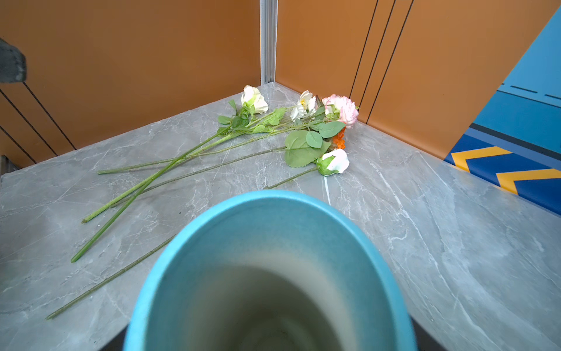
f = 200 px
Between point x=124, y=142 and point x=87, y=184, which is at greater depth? Point x=124, y=142.
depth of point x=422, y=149 19.8 inches.
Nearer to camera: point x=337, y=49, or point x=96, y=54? Point x=96, y=54.
